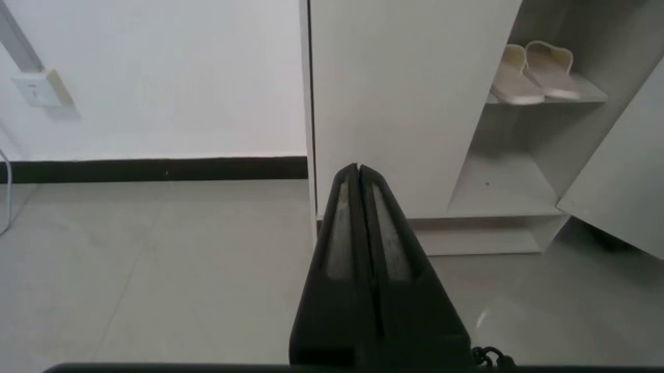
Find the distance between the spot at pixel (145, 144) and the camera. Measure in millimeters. About 870 mm
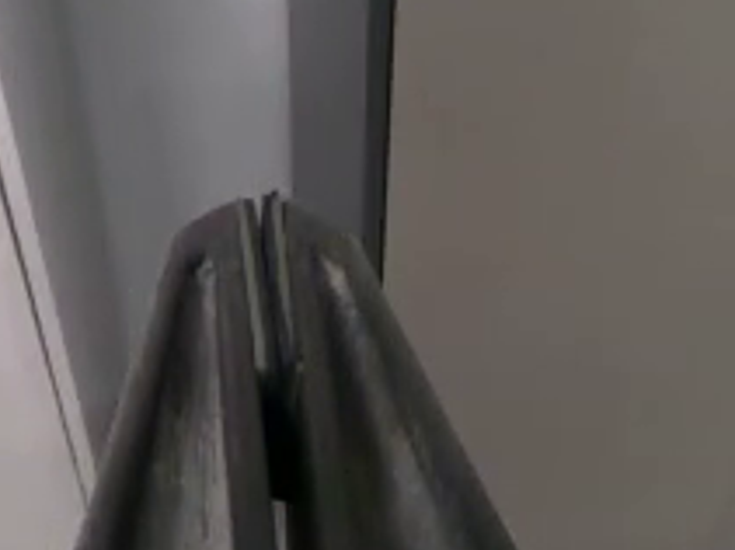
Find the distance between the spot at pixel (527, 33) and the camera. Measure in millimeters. About 611 mm
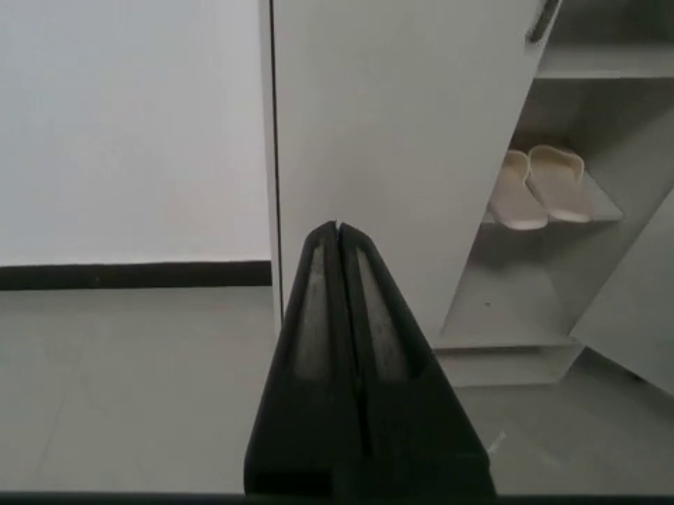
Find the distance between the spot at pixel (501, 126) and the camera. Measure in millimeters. About 508 mm
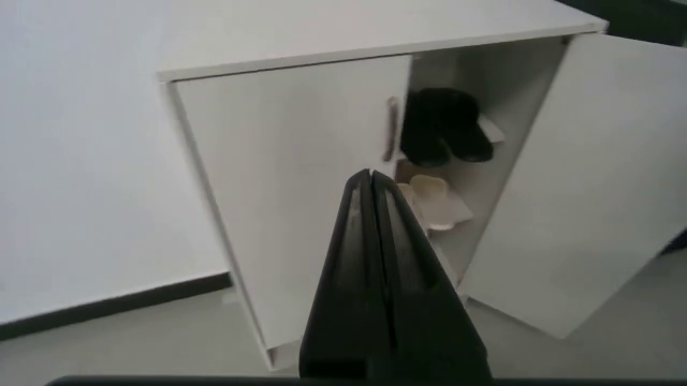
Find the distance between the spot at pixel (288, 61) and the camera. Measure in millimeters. About 348 mm
